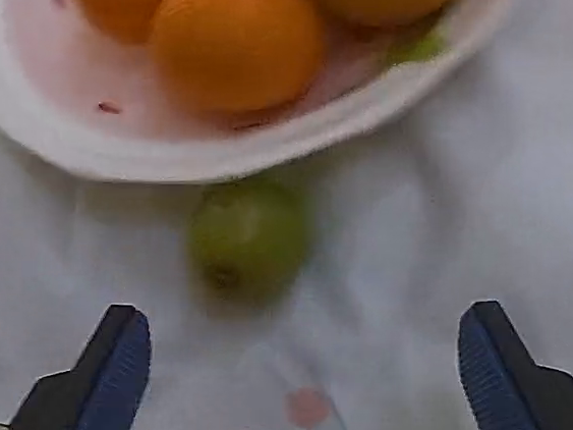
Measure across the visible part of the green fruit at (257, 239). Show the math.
True span ≈ 3.0 cm
Opposite edges: (186, 239), (310, 239)
Span in pixels = 310 - 186 = 124 px
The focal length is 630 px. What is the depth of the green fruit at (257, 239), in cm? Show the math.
Distance = focal length · true span / span in pixels = 630 · 3.0 / 124 = 15.2 cm
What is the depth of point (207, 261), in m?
0.146
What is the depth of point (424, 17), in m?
0.160
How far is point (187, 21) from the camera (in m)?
0.149
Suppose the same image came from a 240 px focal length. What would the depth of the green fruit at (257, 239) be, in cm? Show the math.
Distance = focal length · true span / span in pixels = 240 · 3.0 / 124 = 5.8 cm
